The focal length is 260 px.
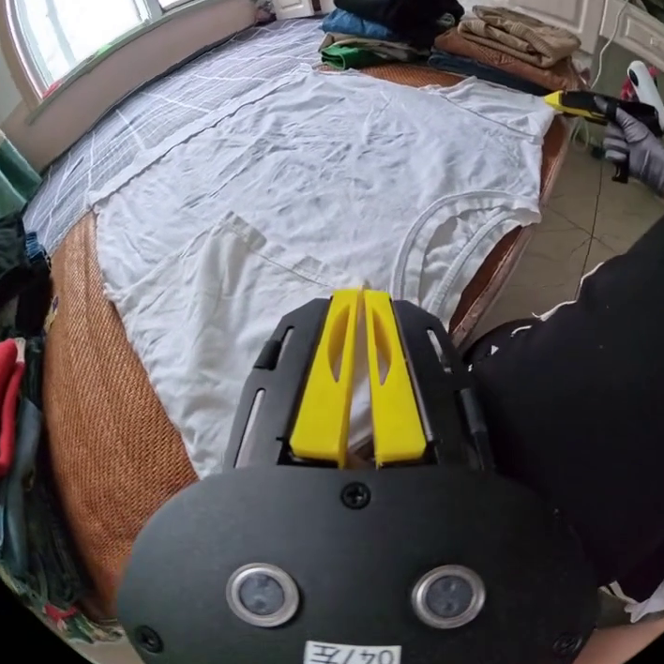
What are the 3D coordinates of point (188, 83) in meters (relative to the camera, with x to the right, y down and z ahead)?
(-1.565, -2.383, 1.676)

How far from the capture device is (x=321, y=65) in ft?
3.600

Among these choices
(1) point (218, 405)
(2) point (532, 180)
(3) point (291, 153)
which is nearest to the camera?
(1) point (218, 405)

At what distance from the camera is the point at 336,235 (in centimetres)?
57.5

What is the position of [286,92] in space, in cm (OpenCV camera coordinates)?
(-27.6, -121.4, 100.0)

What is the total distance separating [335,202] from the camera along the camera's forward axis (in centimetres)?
62.3

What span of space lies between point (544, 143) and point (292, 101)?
1.131 m

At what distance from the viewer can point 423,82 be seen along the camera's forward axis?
0.844m

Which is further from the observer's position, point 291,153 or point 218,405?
point 291,153

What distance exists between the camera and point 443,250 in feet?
1.706

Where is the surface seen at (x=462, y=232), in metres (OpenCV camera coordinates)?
(0.301, -0.224, 0.531)

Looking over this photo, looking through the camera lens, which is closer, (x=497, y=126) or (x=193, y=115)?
(x=497, y=126)

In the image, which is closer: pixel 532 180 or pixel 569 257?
pixel 532 180

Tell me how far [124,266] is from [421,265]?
33.87 inches

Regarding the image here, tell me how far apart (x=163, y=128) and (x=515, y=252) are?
2.056 m

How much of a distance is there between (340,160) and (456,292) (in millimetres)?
528

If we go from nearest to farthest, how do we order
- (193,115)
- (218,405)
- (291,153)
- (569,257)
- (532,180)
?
1. (218,405)
2. (532,180)
3. (291,153)
4. (193,115)
5. (569,257)

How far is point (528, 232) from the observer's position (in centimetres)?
54.7

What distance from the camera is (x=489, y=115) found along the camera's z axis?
0.690m

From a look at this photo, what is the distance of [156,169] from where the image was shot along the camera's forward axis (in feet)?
3.035

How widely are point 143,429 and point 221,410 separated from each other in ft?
0.723

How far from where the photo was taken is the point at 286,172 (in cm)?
71.7

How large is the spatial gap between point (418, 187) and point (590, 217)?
8.214ft
